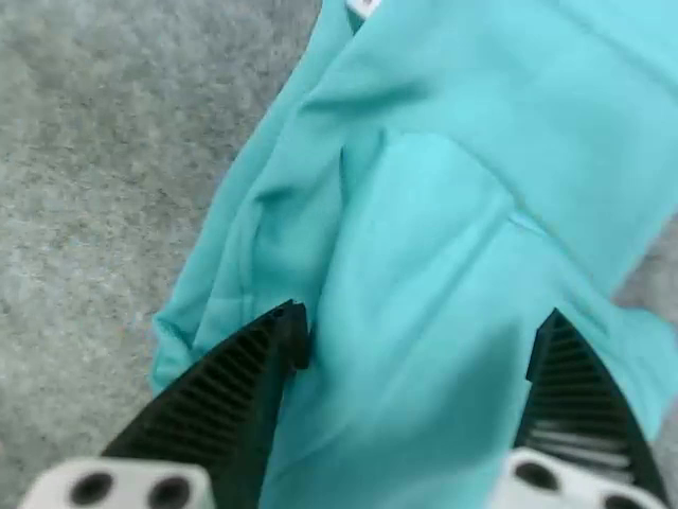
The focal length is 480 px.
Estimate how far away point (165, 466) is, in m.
0.08
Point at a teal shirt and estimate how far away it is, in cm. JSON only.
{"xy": [456, 212], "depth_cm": 13.5}
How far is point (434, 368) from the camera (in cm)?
13.9
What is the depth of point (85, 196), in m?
0.14
